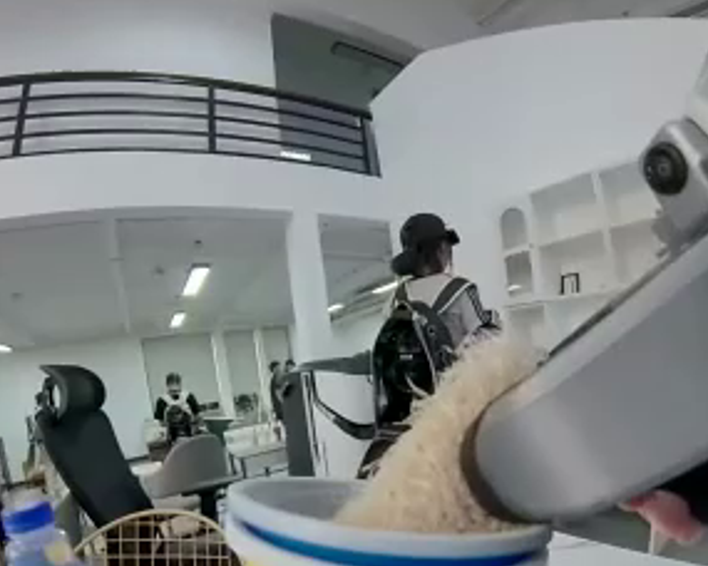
Where along the depth axis is the spot at [483, 80], counting from the camera, in meters? -> 2.77
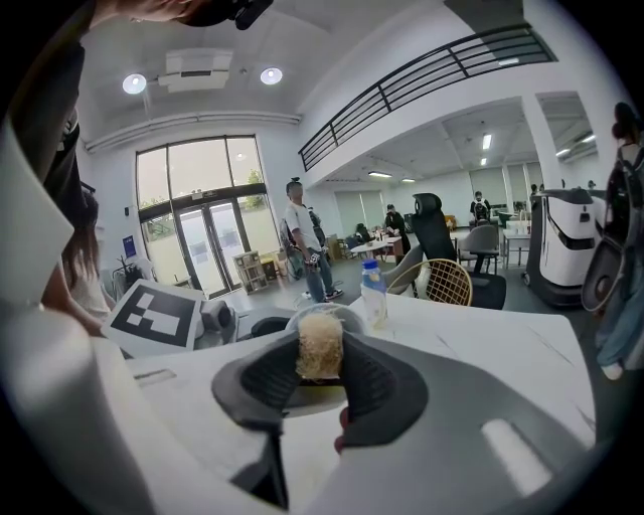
Where along the depth axis is the spot at [268, 142], counting from the camera, in meters? -> 3.76
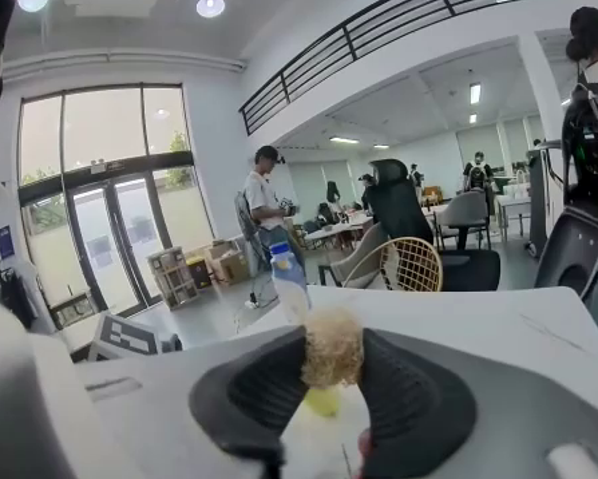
Where along the depth axis is the spot at [162, 204], counting from the camera, in meters? -> 3.71
